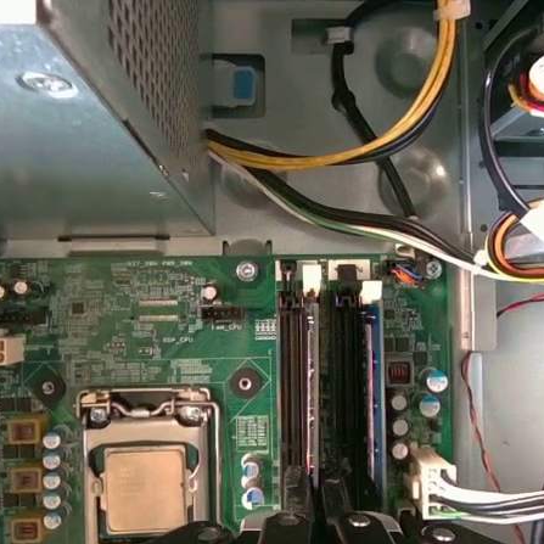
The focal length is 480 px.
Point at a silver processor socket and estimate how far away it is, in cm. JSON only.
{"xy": [142, 488], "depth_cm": 18.0}
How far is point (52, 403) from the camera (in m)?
0.183
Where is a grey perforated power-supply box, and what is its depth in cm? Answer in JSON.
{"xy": [44, 110], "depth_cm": 6.6}
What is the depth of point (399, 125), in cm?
14.5
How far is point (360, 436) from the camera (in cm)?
17.1
